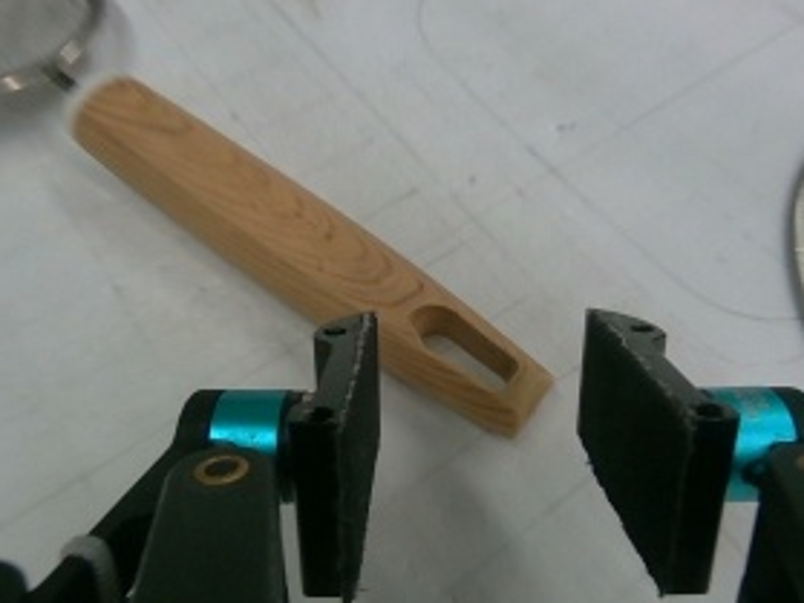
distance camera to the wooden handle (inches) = 5.0
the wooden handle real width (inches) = 0.9
